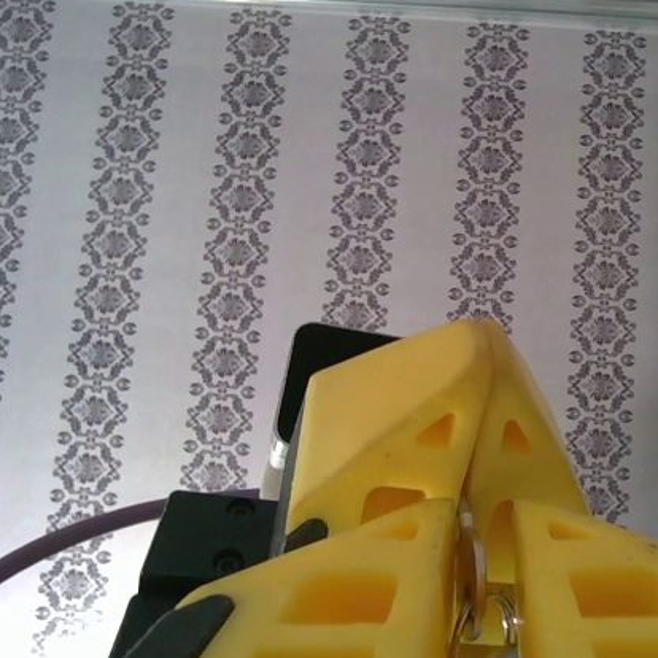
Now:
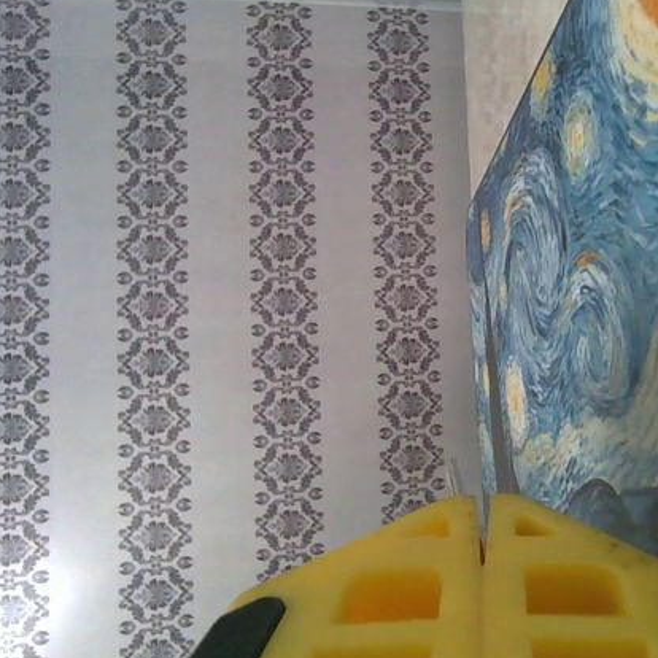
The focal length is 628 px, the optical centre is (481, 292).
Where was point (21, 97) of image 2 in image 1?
[258, 109]
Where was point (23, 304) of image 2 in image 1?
[240, 302]
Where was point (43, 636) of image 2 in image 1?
hidden
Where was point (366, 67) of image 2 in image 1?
[579, 90]
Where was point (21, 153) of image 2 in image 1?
[253, 161]
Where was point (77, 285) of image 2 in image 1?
[288, 288]
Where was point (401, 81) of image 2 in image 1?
[614, 106]
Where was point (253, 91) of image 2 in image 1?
[466, 110]
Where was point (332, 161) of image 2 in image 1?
[538, 184]
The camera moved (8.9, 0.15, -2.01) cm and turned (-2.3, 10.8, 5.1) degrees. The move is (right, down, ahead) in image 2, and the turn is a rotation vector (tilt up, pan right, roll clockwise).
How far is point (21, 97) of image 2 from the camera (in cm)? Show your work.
Same point in image 1: (258, 109)
Lens distortion: too large to triangulate
Depth: about 64.5 cm
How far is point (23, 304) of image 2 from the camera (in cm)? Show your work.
Same point in image 1: (240, 302)
Lens distortion: too large to triangulate
Depth: about 63.3 cm
